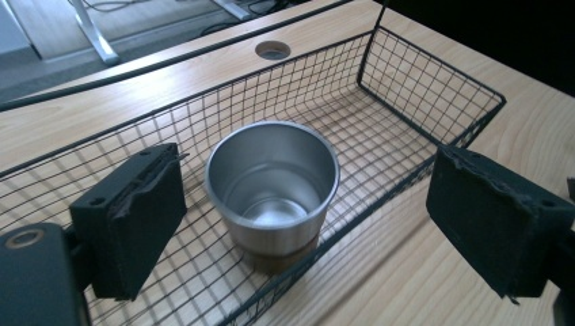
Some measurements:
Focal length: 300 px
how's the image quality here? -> Usable, a bit soft and grainy
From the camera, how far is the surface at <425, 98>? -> Roughly 35.7cm
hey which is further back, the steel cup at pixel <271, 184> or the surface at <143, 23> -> The surface at <143, 23>
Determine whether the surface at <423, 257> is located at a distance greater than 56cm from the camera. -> Nope
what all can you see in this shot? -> A metal cup in a black wire basket on a wood-look table, with two dark gripper fingers in front.
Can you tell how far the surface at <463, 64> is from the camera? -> Roughly 41.0cm
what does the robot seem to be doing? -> It looks like the open gripper is lining up on a cup, either to pick it up or just after letting go.
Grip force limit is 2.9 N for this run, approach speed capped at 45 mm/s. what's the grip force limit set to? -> 2.9 N
